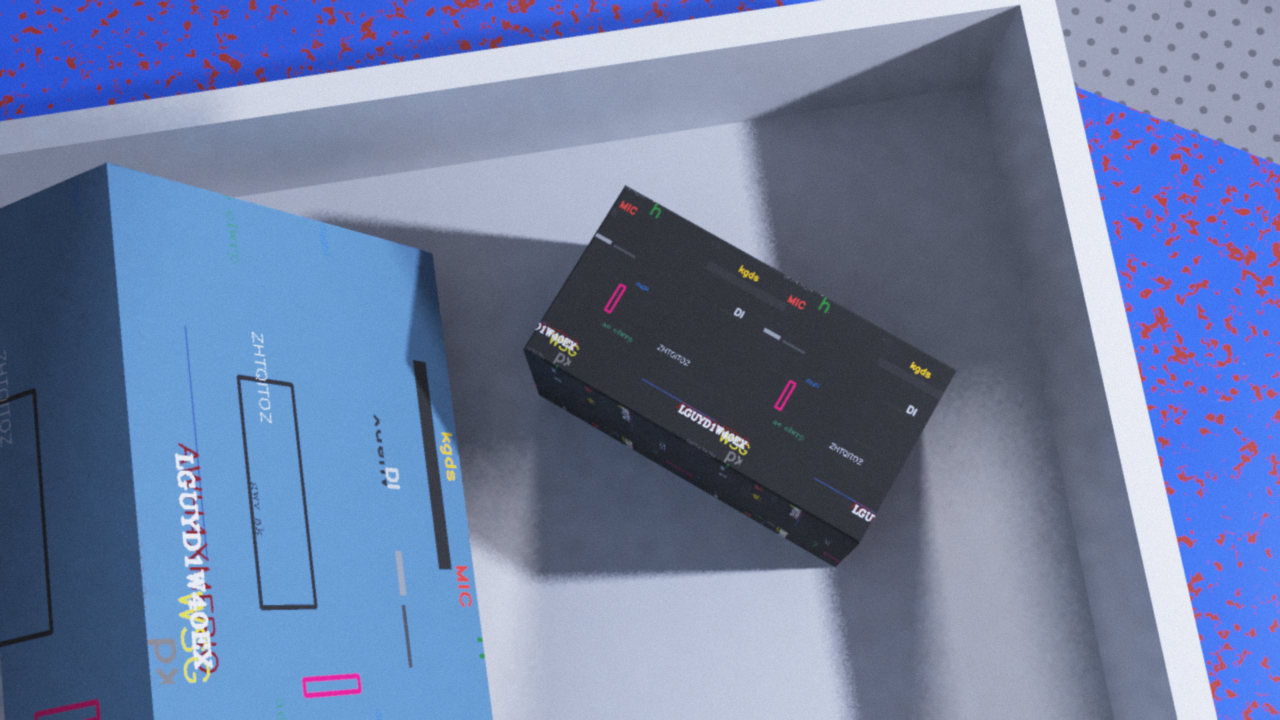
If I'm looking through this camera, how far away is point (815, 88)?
60.2 centimeters
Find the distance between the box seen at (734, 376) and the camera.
52.6 centimeters
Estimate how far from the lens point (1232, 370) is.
60.3 centimeters
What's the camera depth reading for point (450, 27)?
63.7 centimeters
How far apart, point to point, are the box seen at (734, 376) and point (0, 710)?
28.4 centimeters
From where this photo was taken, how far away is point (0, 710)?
57.9 centimeters
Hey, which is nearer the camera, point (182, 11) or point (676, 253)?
Point (676, 253)
